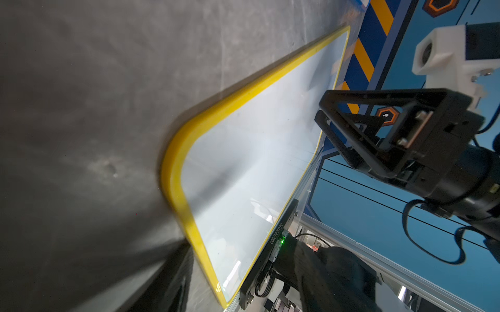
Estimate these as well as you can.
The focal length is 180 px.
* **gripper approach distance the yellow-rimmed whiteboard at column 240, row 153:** 0.030 m
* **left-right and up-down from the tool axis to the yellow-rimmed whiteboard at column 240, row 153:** 0.002 m left, 0.042 m up
